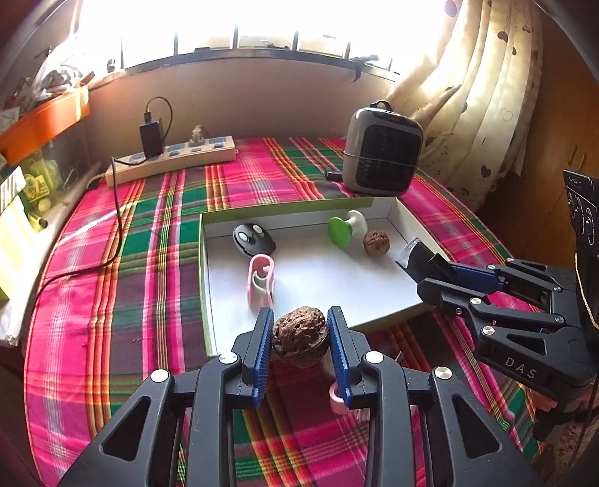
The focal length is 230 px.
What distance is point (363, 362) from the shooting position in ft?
0.243

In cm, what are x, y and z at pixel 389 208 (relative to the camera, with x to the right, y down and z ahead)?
(12.1, -6.2, 29.0)

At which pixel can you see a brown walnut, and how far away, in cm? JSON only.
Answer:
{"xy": [300, 336], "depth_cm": 9.7}

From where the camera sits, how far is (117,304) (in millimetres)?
168

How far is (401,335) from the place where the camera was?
0.186m

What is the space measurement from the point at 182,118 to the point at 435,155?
77.2 centimetres

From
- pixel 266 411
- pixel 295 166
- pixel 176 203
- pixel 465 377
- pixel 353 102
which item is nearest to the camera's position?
pixel 266 411

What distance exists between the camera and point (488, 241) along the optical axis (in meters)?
0.316

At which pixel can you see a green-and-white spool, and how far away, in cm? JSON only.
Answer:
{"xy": [346, 229], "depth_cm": 23.0}

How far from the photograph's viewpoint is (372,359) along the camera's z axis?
75 mm

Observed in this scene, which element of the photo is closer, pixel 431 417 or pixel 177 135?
pixel 431 417

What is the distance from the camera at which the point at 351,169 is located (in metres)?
0.310

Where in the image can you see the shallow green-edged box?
(204, 285)

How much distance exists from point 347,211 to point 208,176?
0.733 ft

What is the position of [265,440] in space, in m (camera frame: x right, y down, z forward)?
(-0.023, 0.126, 0.119)

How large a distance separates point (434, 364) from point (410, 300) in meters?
0.072

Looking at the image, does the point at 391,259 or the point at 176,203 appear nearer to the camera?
the point at 391,259

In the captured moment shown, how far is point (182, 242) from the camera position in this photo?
0.230 m

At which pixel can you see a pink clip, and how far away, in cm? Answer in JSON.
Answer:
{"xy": [261, 279], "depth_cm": 19.2}

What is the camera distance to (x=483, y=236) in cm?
32.6

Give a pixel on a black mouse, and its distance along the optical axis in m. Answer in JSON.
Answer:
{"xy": [254, 239], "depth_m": 0.216}

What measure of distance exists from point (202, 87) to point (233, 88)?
0.238ft
